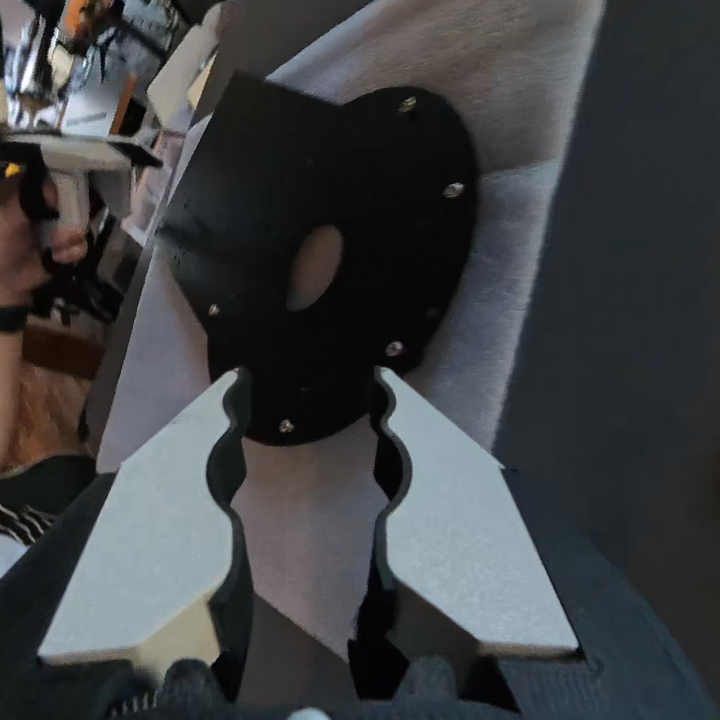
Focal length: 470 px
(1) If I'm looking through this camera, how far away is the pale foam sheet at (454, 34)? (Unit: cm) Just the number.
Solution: 20.9
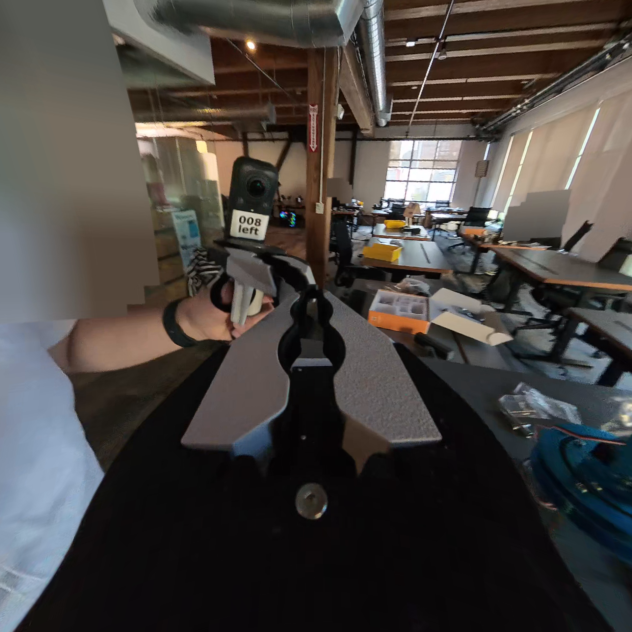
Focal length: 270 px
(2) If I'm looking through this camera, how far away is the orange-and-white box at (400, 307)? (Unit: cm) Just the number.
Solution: 144.4
